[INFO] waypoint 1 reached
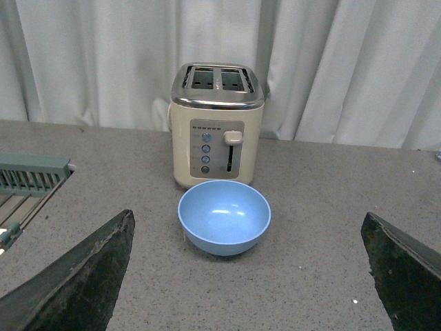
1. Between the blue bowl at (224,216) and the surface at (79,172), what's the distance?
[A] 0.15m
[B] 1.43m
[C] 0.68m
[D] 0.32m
D
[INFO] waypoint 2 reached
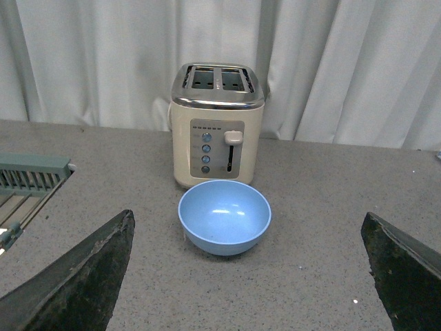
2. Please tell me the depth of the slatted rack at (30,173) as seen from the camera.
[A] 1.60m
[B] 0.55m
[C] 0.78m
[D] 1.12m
B
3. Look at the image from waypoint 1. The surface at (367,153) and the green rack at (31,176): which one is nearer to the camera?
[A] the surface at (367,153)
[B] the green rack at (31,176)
B
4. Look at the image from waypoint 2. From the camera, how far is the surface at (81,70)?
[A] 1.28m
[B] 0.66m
B
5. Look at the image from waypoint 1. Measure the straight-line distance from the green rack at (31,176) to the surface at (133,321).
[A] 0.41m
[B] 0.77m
A
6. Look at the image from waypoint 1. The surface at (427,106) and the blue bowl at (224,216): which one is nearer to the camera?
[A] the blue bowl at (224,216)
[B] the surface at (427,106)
A
